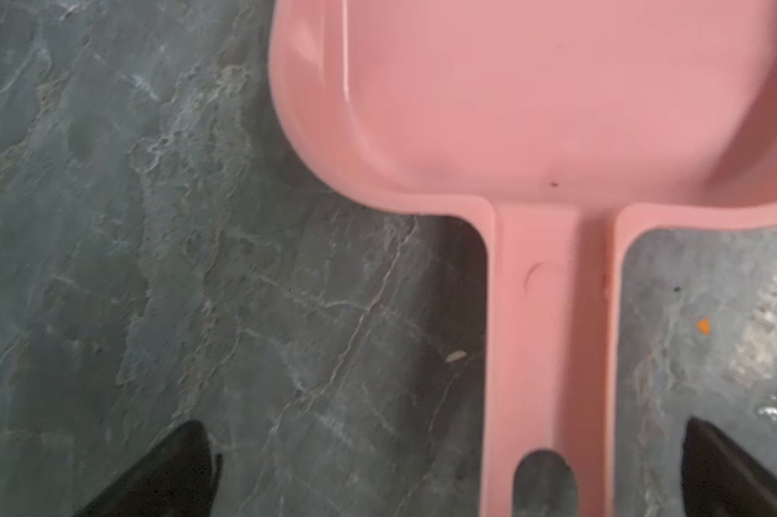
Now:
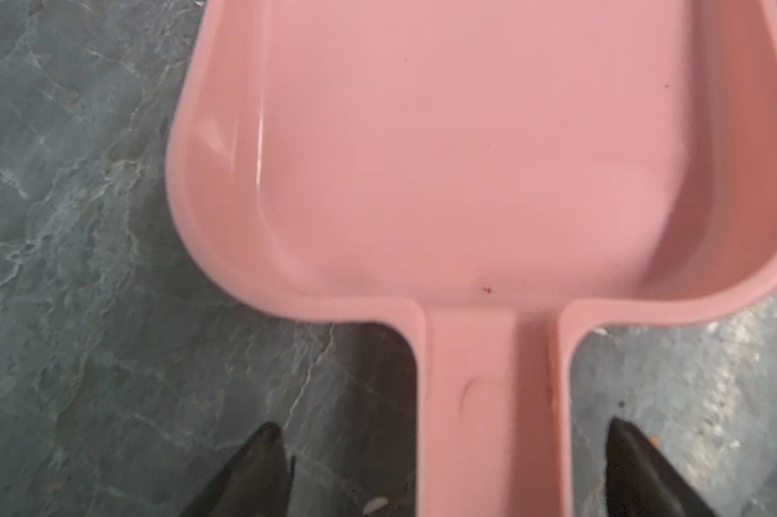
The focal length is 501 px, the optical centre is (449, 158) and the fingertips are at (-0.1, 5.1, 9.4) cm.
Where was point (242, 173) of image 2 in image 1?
[330, 73]
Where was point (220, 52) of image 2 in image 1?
out of view
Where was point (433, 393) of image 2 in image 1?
[500, 279]
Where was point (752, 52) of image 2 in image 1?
out of view
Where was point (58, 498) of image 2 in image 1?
[211, 334]
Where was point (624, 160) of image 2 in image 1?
[703, 59]
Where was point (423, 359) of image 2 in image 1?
[492, 249]
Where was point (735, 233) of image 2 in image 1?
out of view
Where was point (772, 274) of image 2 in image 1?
out of view
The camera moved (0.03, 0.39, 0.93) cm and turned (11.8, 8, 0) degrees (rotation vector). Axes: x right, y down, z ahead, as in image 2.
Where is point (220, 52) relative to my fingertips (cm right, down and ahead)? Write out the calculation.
Match in image 1: out of view, so can't triangulate
Estimated depth ≈ 12.5 cm
Right of the camera = (x - centre x) * depth / focal length = (220 - 449) * 12.5 / 501 = -5.7 cm
Down from the camera = (y - centre y) * depth / focal length = (52 - 158) * 12.5 / 501 = -2.6 cm
Offset = (right, down, depth) - fingertips = (-5.7, -2.6, 12.5) - (-0.1, 5.1, 9.4) = (-5.6, -7.7, 3.1) cm
Would closing now pinch that exact spot? no
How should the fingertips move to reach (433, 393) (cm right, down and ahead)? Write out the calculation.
Match in image 1: (500, 279)
Lens distortion: small
With the camera's turn undone = (500, 279) rotated by (-11.8, -8, 0) degrees = (431, 395)
Shift in x = 431 - 433 = -2 px, too small to triangulate
Estimated depth ≈ 8.6 cm
Right of the camera ≈ -0.3 cm
Down from the camera ≈ 3.8 cm
Offset = (right, down, depth) - fingertips = (-0.3, 3.8, 8.6) - (-0.1, 5.1, 9.4) = (-0.2, -1.3, -0.8) cm
Would closing now pinch that exact spot? maybe
